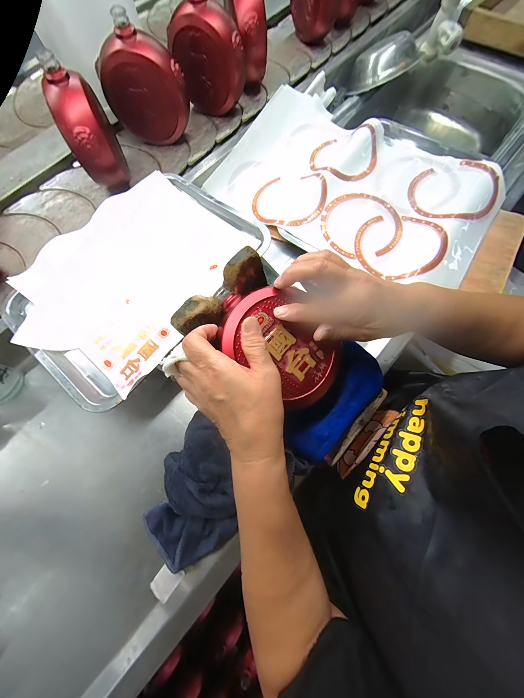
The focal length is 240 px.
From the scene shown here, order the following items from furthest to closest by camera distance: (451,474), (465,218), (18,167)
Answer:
(18,167)
(465,218)
(451,474)

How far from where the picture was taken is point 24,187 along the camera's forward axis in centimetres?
45.3

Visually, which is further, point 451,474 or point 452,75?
point 452,75

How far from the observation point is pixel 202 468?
287mm

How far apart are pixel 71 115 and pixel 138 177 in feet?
0.44

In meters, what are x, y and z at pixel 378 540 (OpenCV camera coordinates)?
(0.101, 0.167, 0.207)

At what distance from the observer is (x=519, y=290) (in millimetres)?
814

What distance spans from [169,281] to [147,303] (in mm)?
47

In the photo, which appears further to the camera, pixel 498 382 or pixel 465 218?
pixel 465 218

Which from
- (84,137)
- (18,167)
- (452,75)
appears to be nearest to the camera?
(84,137)

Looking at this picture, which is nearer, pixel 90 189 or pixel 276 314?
pixel 276 314

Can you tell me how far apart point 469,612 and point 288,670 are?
0.496 feet

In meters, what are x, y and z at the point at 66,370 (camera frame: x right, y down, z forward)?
(-0.251, 0.029, 0.308)

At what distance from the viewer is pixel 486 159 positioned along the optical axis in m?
0.42

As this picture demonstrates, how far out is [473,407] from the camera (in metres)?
0.20

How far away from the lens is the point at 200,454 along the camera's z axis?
293 millimetres

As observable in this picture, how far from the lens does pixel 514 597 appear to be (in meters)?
0.13

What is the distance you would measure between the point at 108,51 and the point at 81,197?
0.22 m

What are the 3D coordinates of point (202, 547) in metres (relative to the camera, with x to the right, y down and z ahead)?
(-0.071, 0.240, 0.288)

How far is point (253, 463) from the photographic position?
0.20 metres

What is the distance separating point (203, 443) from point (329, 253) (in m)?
0.27

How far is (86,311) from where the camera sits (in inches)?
13.87

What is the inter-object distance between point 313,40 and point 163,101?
440 millimetres
